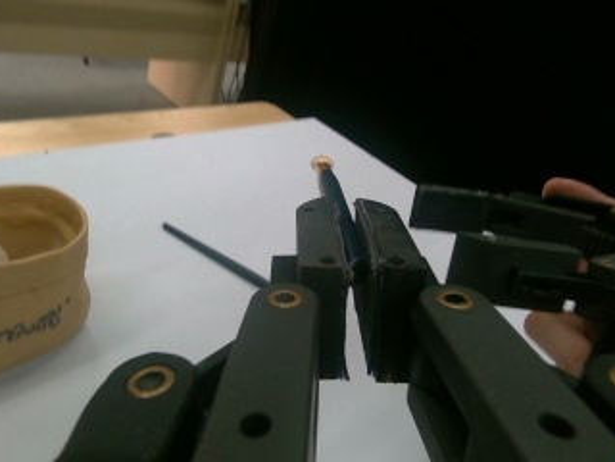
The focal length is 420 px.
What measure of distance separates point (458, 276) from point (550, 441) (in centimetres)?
12.8

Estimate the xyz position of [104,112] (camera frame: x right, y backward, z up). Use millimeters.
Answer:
(-917, -1863, 535)

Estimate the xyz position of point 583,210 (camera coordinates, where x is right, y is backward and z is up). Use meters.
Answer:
(0.134, -0.204, 0.010)

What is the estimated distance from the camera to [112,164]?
0.407 metres

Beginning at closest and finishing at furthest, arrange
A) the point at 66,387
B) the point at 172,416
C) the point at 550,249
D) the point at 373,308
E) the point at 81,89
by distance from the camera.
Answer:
the point at 172,416
the point at 373,308
the point at 550,249
the point at 66,387
the point at 81,89

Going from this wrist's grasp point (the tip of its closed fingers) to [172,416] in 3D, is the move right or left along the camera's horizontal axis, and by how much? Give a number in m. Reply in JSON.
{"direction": "left", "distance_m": 0.025}

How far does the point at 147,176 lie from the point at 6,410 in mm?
248

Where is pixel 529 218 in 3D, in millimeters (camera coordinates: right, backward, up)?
(110, -209, 6)

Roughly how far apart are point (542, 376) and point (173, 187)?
39.3cm

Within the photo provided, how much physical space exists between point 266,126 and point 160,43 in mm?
1334

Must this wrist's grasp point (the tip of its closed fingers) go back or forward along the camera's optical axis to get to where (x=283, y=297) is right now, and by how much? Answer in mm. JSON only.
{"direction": "back", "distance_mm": 34}

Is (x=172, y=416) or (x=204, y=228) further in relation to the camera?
(x=204, y=228)

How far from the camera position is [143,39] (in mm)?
1597

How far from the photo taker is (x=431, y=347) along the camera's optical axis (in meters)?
0.070

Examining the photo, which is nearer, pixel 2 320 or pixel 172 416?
pixel 172 416

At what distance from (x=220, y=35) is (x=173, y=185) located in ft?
5.335

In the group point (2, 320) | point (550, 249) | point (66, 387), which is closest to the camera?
point (550, 249)

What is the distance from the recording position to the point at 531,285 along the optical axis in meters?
0.159

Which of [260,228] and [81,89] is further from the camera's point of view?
[81,89]

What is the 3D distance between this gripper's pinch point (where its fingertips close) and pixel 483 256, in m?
0.079

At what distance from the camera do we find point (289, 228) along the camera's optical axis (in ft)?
1.356

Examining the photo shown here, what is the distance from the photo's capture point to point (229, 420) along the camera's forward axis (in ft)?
0.164

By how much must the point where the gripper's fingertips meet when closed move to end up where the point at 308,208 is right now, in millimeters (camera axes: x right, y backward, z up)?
(-8, -3, 8)

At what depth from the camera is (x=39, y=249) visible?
0.248m

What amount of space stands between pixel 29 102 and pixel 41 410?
1.954m

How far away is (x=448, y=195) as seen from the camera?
0.219 metres

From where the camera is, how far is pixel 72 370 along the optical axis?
23.7cm
